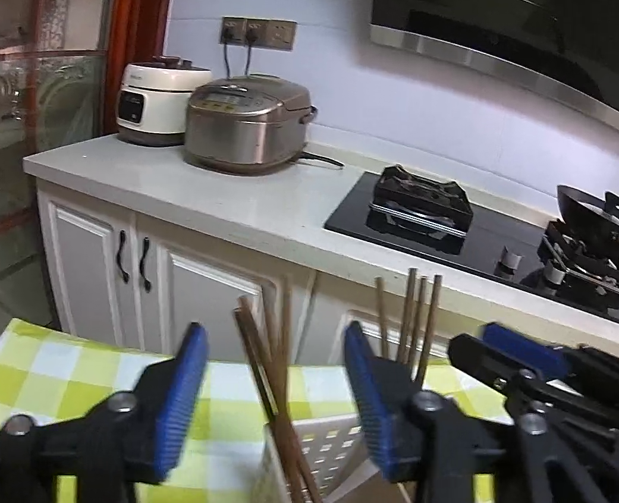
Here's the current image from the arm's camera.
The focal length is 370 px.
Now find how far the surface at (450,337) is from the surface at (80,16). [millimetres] 1349 mm or so.
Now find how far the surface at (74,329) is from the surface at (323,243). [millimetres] 883 mm or so.
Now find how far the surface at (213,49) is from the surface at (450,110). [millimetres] 779 mm or so.
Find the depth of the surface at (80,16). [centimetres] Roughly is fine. Roughly 84 cm from the viewpoint.
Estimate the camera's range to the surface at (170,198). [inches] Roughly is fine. I'd say 25 in.
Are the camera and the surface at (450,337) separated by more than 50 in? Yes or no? no
